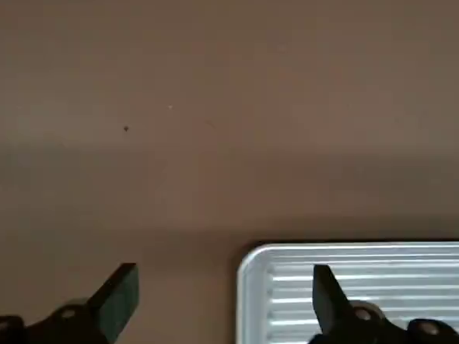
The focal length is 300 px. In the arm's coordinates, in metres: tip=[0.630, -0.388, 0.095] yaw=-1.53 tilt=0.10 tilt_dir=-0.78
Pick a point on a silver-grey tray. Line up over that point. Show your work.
Silver-grey tray: at (432, 279)
Where the gripper would land: (226, 225)
Offset right in the picture ≈ 0.181 m
Offset up in the picture ≈ -0.053 m
Picture right, in the arm's axes = (cos(yaw), sin(yaw)) = (cos(-1.53), sin(-1.53)) = (0.041, -0.999)
Picture up, in the arm's axes = (-sin(yaw), cos(yaw)) = (0.999, 0.041)
Move = offset right × picture right + offset up × picture up = 0.181 × (0.041, -0.999) + (-0.053) × (0.999, 0.041) = (-0.046, -0.183) m
Goal = tip + move = (0.630, -0.388) + (-0.046, -0.183) = (0.584, -0.571) m
Length of the move = √((-0.046)² + (-0.183)²) = 0.189 m
Lined up before the move (within 0.02 m)? 0.189 ≥ 0.02, so no
